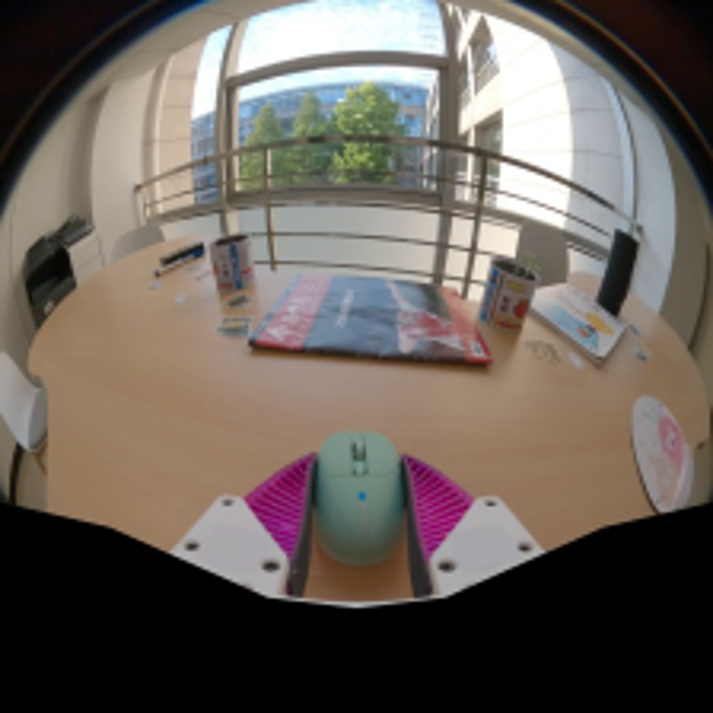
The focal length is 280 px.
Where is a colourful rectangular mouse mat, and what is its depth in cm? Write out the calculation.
Pixel: (377, 313)
Edges: (271, 310), (467, 324)
Apparent span = √((467 - 271)² + (324 - 310)²) = 196 px
Physical span ≈ 26.6 cm
Distance = focal length × physical span / apparent span = 280 × 26.6 / 196 = 38.0 cm
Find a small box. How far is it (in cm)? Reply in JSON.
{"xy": [230, 275], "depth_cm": 41.6}
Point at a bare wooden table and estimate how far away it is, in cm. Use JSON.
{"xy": [192, 399], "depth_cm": 24.5}
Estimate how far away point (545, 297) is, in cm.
43.2
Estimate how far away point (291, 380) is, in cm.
27.2
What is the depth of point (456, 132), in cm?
109.7
